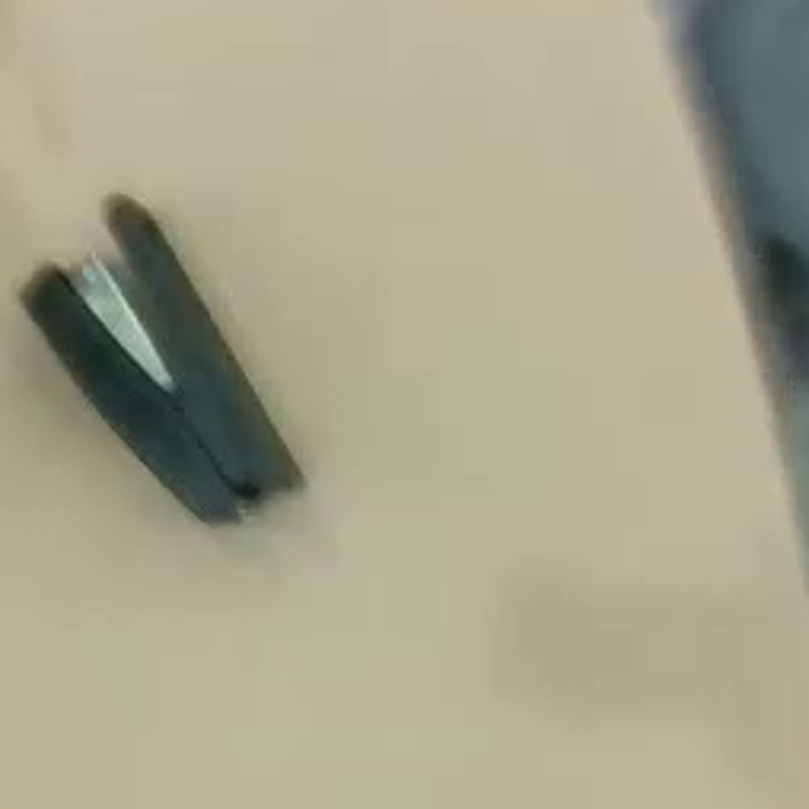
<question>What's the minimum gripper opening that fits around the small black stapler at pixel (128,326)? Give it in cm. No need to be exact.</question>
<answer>5 centimeters or so.</answer>
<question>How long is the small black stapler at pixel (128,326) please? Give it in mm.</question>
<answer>Around 108 millimeters, longest side.</answer>
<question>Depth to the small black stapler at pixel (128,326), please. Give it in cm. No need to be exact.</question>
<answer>39 centimeters from the camera.</answer>
